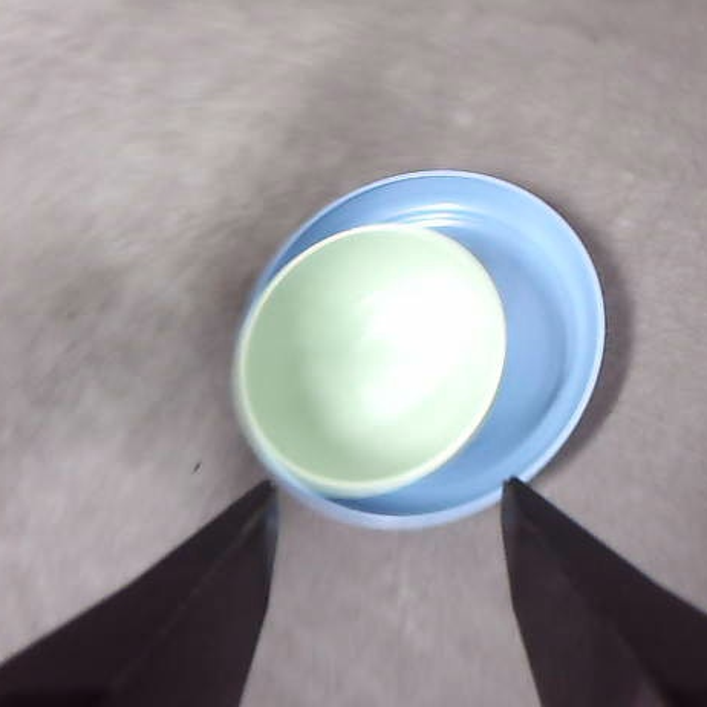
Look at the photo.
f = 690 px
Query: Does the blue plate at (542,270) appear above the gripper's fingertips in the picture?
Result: Yes
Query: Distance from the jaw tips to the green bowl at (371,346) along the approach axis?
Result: Around 25.2 cm
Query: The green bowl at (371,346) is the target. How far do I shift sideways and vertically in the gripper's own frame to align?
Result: 0.8 cm left and 7.2 cm down
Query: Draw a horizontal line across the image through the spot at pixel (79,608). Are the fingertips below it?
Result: No
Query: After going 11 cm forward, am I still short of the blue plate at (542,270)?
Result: Yes
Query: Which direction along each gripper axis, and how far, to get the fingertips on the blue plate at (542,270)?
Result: 8.4 cm right, 2.9 cm down and 25.7 cm forward
